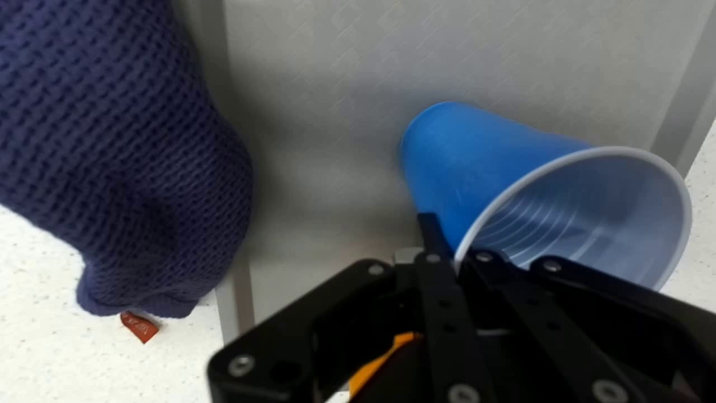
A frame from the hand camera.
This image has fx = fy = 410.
Q: In this picture, how far from the camera is the crumpled navy cloth @ 122,157?
A: approx. 149 mm
Q: how far away is the point at 415,167 from the blue cup @ 469,151
A: approx. 47 mm
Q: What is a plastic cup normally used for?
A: It is normally used for holding drinks.
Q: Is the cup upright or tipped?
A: Tipped
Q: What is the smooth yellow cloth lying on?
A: The cloth is textured and navy, not smooth and yellow; it lies partly on the grey tray and partly on the speckled surface.
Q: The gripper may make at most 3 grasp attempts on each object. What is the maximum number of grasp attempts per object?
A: 3 attempts
Q: If you measured from the camera, would the point at 415,167 or the small red wrapper @ 139,326 be closer?
A: the point at 415,167
Q: Depth of the blue cup @ 469,151 from the viewer?
A: approx. 162 mm
